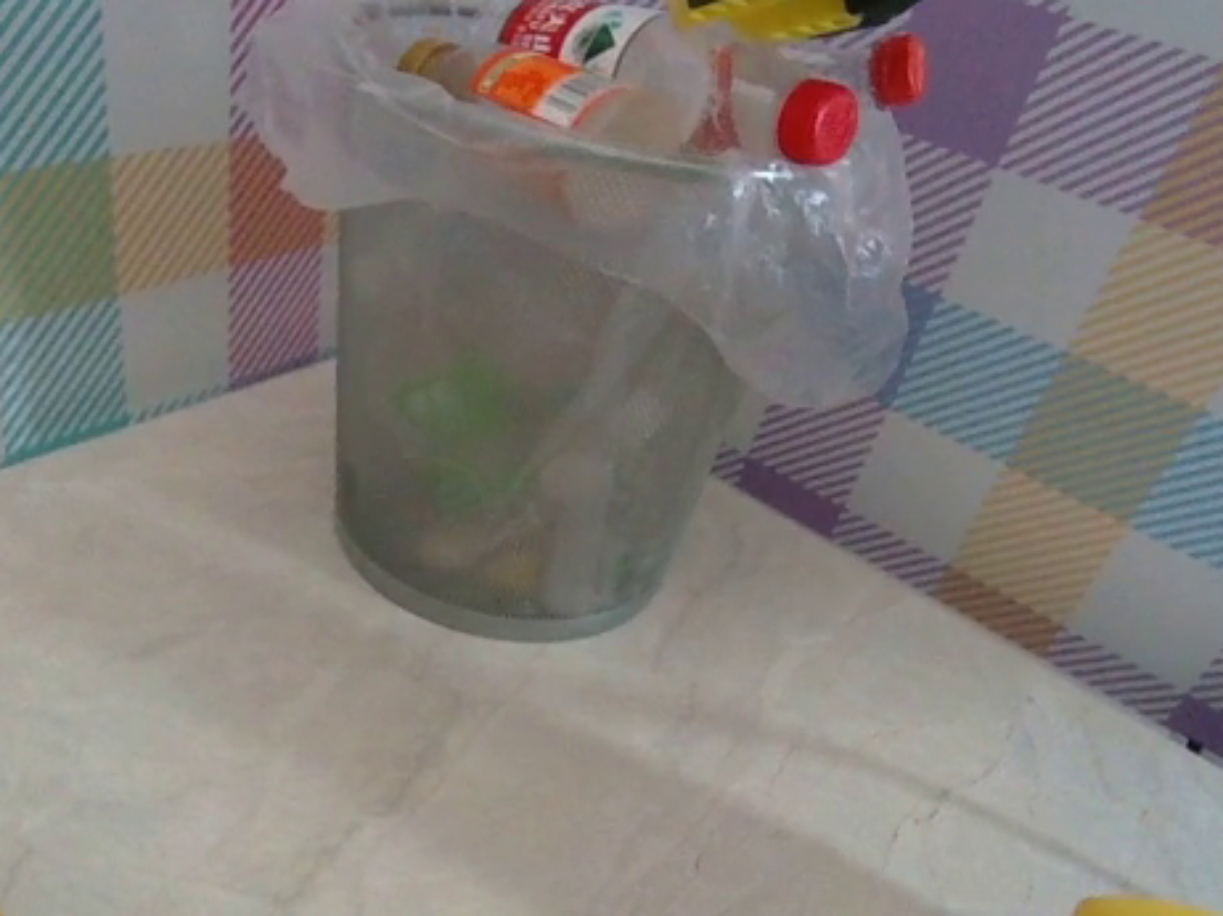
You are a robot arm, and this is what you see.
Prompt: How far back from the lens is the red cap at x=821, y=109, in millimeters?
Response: about 416 mm

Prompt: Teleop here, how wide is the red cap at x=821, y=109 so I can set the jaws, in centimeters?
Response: about 3.4 cm

